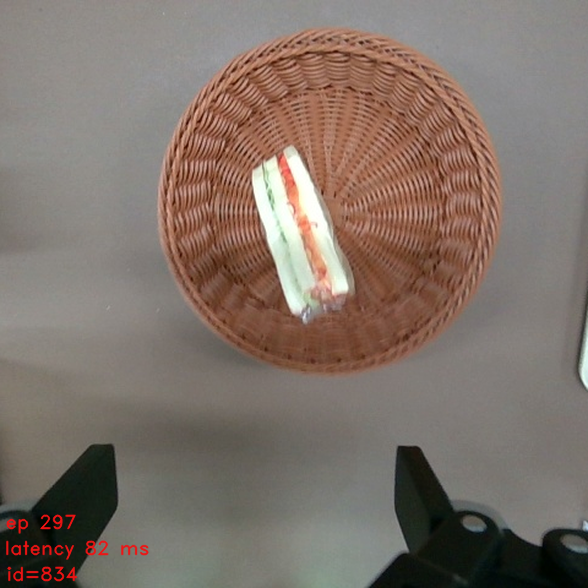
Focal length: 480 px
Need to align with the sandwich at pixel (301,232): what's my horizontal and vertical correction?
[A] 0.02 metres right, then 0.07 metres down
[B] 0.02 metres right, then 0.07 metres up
[B] 0.02 metres right, then 0.07 metres up
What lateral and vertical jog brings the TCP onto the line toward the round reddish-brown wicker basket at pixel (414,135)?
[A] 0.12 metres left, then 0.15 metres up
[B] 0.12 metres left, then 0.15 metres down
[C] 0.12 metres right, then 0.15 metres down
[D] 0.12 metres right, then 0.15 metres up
[D] 0.12 metres right, then 0.15 metres up
